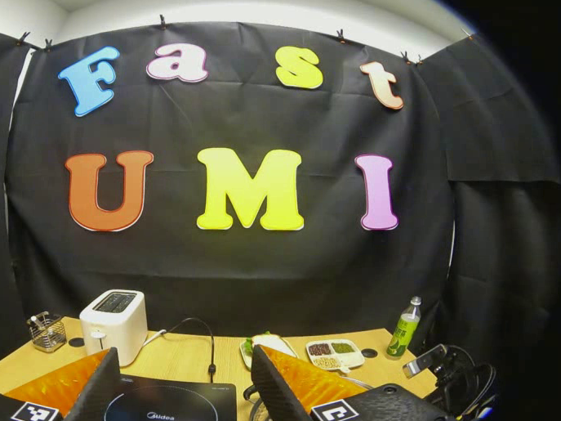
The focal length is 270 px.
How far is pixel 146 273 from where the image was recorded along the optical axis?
704mm

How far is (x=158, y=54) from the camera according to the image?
76.1 centimetres

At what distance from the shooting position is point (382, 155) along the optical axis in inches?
36.54

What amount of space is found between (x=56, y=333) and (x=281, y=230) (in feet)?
2.451

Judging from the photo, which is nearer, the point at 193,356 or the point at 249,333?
the point at 193,356

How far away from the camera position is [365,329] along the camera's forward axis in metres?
0.861

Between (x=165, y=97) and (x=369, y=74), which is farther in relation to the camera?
(x=369, y=74)

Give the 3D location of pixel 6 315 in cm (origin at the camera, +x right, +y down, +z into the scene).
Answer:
(-90.0, 40.4, 44.1)

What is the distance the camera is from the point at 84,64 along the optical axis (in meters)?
0.671

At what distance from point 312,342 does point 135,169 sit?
0.787 metres

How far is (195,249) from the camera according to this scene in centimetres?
75.4

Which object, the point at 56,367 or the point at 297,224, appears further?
the point at 297,224

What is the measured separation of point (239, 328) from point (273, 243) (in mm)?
336

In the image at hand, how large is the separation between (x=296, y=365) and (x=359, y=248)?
82.1cm

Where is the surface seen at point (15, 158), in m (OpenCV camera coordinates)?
(-0.932, -0.276, 0.575)

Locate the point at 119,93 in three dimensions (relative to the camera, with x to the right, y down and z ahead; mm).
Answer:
(-516, -502, 716)

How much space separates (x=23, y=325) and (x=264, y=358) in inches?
41.33

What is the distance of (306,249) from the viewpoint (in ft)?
2.755

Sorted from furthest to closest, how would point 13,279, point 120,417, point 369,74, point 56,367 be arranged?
point 369,74
point 13,279
point 56,367
point 120,417

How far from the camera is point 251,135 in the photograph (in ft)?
2.749

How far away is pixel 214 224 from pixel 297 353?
1.619 feet

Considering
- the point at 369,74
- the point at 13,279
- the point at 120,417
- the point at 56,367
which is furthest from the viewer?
the point at 369,74

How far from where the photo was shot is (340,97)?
0.933 metres
